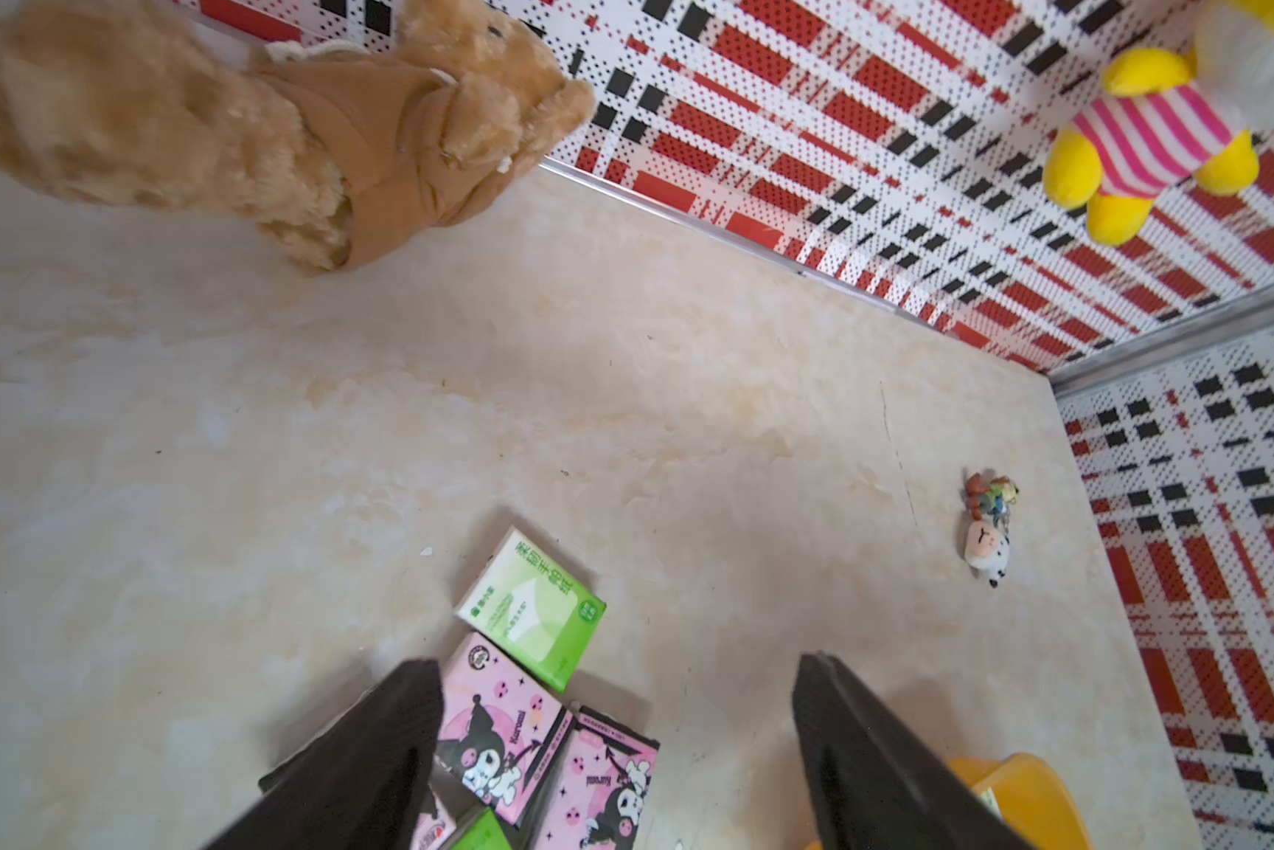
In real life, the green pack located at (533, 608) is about 72 millimeters long.
